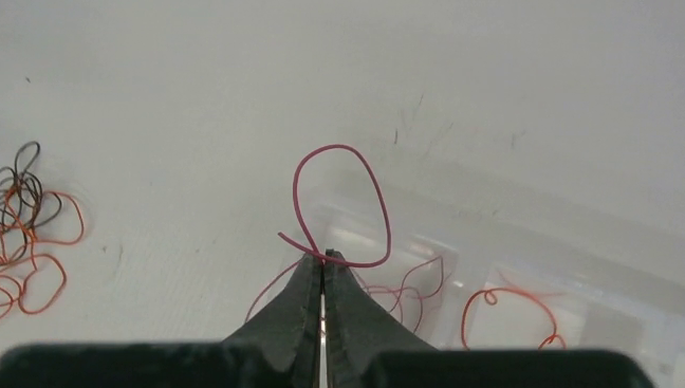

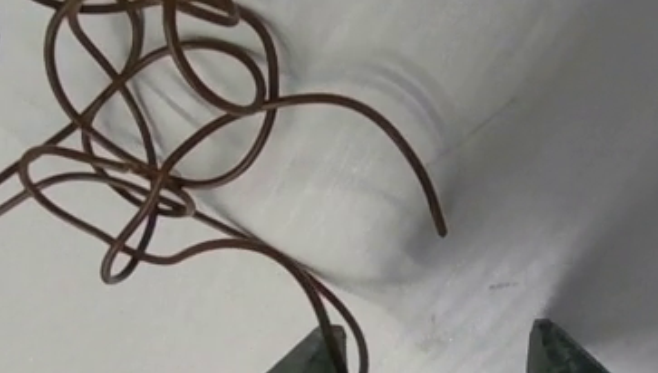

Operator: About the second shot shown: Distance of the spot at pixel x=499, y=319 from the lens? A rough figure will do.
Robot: 15 centimeters
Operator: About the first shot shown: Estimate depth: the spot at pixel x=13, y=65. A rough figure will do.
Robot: 45 centimeters
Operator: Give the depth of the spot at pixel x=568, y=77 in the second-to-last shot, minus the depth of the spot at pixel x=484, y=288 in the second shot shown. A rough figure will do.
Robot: 26 centimeters
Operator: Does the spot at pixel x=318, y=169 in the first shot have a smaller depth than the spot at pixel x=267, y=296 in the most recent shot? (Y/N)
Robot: N
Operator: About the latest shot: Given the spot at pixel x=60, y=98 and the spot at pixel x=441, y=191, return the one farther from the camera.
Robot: The spot at pixel x=60, y=98
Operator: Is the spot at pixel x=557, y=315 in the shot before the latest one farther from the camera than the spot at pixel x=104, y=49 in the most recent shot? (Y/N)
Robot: Y
